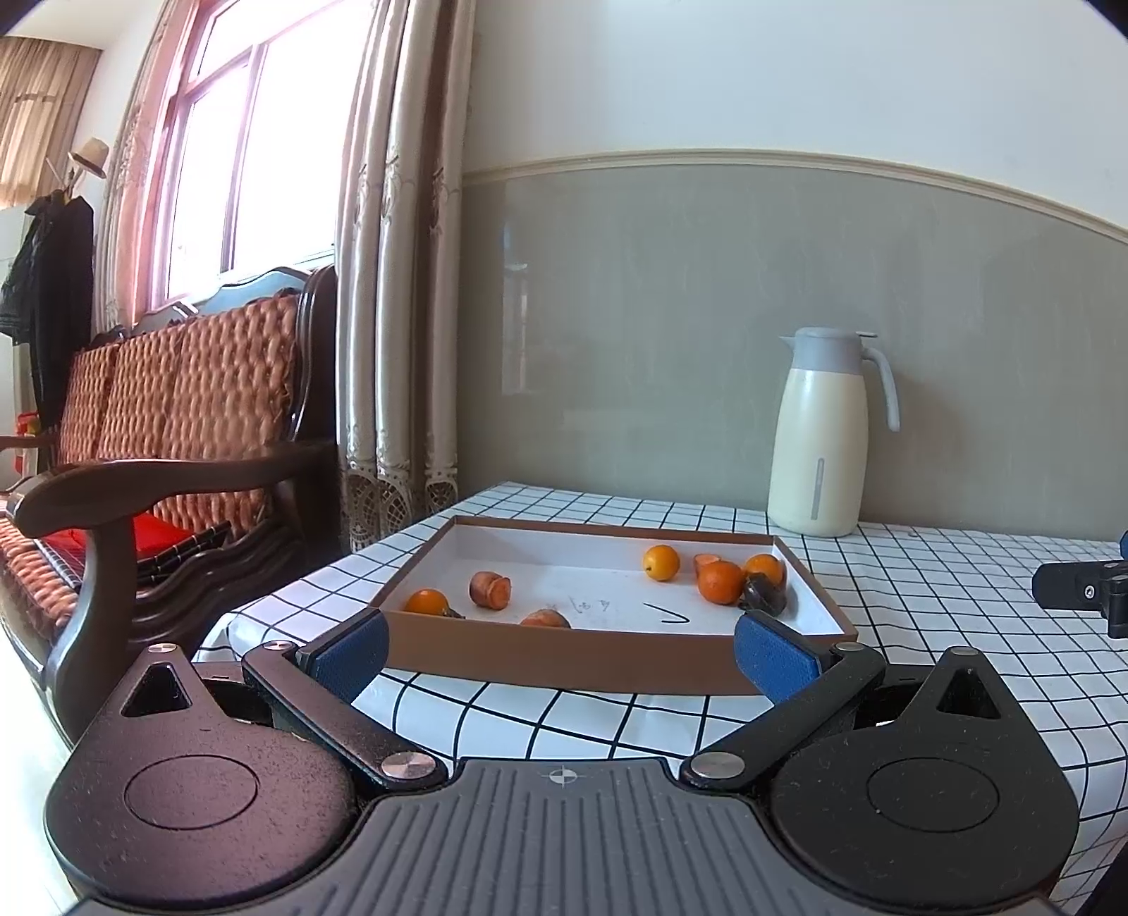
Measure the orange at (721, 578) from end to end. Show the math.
Physical size ≈ 3.9 cm
Edges: (713, 603), (727, 561)
Apparent size = sqrt((727 - 713)^2 + (603 - 561)^2) = 44 px
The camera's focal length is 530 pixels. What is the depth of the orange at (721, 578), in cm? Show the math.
Distance = focal length * physical size / apparent size = 530 * 3.9 / 44 = 47.0 cm
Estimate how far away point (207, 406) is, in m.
0.926
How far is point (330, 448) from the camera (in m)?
0.856
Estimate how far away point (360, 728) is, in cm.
6.8
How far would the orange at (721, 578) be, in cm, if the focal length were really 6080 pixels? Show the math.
Distance = focal length * physical size / apparent size = 6080 * 3.9 / 44 = 538.9 cm
